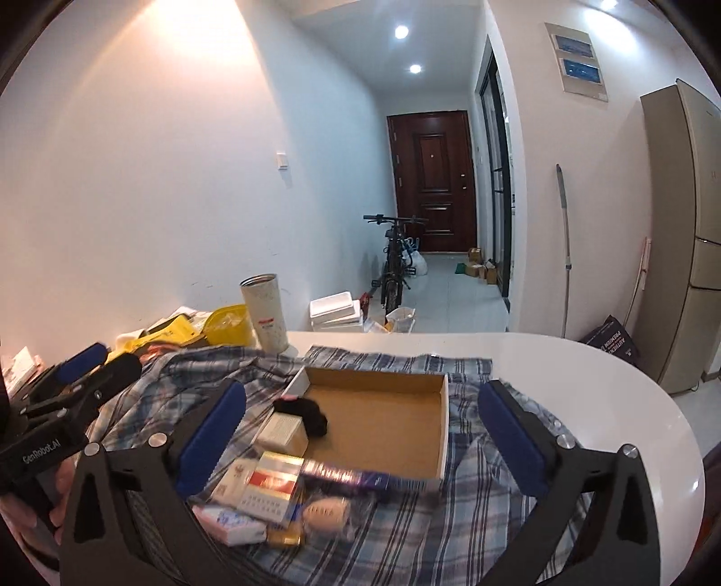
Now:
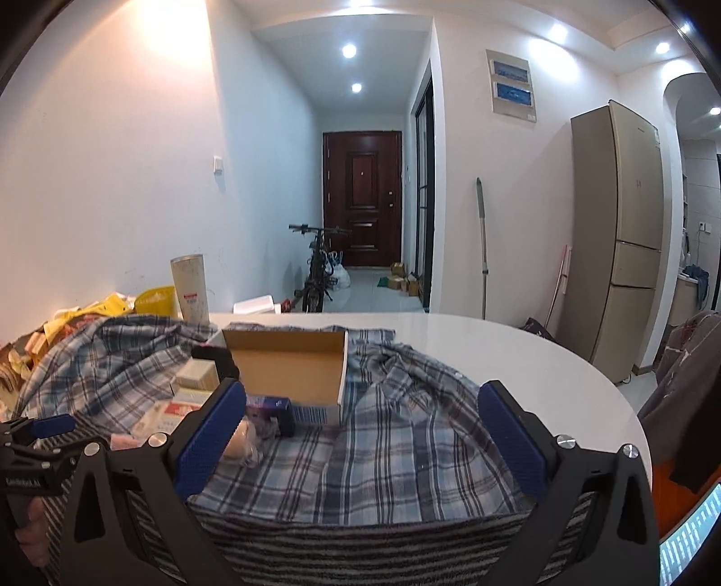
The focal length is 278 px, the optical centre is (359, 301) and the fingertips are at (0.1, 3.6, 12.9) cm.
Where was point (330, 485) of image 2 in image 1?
[425, 562]
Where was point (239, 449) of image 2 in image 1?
[334, 525]
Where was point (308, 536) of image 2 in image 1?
out of view
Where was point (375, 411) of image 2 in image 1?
[476, 481]
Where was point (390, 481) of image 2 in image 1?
[482, 556]
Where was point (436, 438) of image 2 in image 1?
[531, 508]
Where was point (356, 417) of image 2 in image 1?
[456, 487]
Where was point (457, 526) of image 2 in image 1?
out of view
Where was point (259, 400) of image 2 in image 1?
[356, 475]
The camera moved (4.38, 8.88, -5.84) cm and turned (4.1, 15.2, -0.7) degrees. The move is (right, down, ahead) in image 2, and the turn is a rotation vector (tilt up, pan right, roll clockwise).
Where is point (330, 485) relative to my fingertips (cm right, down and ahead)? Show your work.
Match in image 1: (425, 562)
Lens distortion: too large to triangulate
Depth ≈ 22.2 cm
Right of the camera ≈ -2.8 cm
Down from the camera ≈ 17.6 cm
From the fingertips = (right, down, depth) - fingertips = (-2.8, 17.6, 22.2) - (0.1, 3.6, 12.9) = (-2.9, 14.0, 9.3) cm
Would closing now pinch that exact spot? no
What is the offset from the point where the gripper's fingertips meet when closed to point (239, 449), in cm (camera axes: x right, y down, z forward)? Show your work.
Match in image 1: (334, 525)
Lens distortion: too large to triangulate
Depth ≈ 23.0 cm
Right of the camera ≈ -12.0 cm
Down from the camera ≈ 14.8 cm
From the fingertips = (right, down, depth) - fingertips = (-12.0, 14.8, 23.0) - (0.1, 3.6, 12.9) = (-12.1, 11.2, 10.1) cm
Would closing now pinch that exact spot? no
